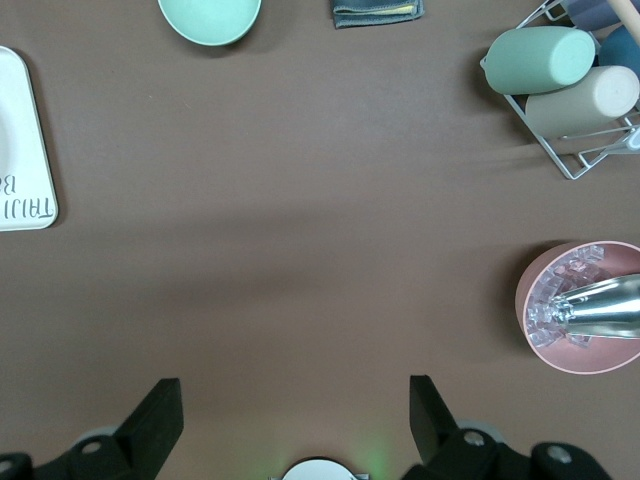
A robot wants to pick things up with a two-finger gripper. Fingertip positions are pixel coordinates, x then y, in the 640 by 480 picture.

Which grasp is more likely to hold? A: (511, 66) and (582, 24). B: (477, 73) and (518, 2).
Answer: A

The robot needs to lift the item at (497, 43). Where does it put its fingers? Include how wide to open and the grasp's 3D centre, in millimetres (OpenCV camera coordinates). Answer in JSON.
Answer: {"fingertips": [[527, 95], [575, 23]], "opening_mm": 87, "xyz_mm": [259, -206, 434]}

